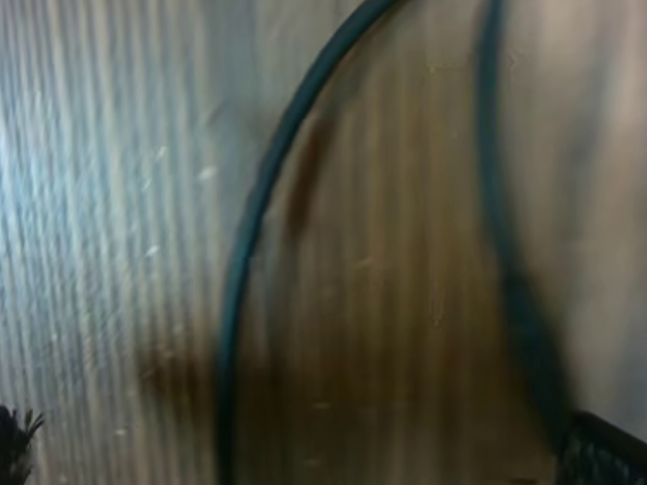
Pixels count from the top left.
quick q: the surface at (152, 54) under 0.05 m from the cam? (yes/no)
no
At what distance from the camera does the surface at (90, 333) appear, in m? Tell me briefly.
About 0.119 m from the camera.
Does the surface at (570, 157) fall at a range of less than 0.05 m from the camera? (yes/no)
no
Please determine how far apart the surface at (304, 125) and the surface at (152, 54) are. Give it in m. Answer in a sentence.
It's about 0.033 m.
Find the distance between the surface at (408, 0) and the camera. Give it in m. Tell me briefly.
About 0.106 m from the camera.
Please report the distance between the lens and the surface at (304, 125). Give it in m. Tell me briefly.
Depth: 0.110 m.
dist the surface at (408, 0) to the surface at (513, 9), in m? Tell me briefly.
About 0.020 m apart.
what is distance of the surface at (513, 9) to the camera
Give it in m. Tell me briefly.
Close to 0.105 m.
